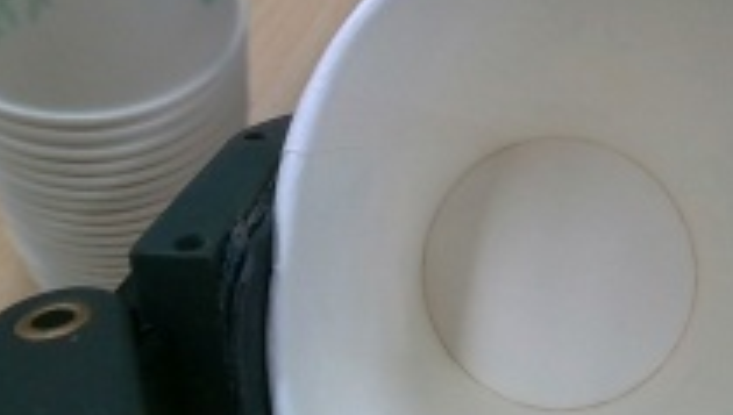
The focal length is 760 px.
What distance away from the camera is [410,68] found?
0.291ft

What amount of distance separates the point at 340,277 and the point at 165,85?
0.351 ft

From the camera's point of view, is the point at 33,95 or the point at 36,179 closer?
the point at 33,95

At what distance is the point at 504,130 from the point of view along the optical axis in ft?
0.382

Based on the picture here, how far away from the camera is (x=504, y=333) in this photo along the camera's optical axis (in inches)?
5.05

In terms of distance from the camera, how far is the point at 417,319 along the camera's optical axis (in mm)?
123

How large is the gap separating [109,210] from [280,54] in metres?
0.138

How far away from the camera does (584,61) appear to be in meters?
0.096

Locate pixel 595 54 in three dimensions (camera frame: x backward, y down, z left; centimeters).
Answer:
(-9.4, -2.0, -3.0)

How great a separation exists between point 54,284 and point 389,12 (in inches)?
7.76

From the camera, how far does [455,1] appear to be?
8.4 centimetres

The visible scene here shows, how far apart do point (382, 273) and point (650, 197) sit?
4.7cm

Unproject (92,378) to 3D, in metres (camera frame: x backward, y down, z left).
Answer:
(-0.064, 0.013, 0.021)

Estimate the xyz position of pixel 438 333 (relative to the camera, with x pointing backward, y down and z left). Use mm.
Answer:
(-130, 21, -13)

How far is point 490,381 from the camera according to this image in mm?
129

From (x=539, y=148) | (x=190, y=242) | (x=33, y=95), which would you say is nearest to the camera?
(x=190, y=242)

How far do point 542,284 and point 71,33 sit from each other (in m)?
0.109

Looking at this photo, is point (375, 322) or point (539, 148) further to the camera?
point (539, 148)

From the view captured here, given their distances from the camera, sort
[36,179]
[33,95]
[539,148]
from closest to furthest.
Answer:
[539,148] → [33,95] → [36,179]

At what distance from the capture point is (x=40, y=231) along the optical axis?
0.222m

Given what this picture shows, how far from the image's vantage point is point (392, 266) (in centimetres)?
11.1

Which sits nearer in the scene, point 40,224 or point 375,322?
point 375,322
